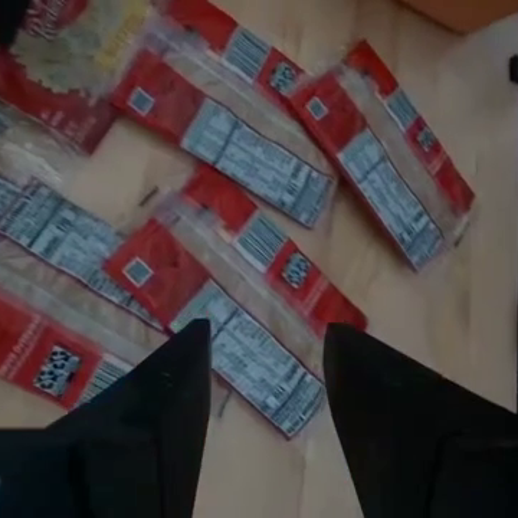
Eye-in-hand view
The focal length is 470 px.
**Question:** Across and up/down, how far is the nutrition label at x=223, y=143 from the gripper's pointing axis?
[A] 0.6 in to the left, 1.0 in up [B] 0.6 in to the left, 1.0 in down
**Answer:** A

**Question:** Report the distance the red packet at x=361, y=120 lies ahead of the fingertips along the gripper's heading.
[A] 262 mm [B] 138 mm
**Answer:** A

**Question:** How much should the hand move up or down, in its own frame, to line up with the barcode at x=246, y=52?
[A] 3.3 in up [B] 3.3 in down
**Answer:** A

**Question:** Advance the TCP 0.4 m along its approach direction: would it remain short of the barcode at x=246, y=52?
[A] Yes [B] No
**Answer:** B

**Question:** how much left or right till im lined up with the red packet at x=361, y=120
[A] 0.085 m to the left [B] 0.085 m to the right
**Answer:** B

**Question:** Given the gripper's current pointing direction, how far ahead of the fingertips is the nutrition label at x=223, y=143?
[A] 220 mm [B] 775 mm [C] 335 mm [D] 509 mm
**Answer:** A

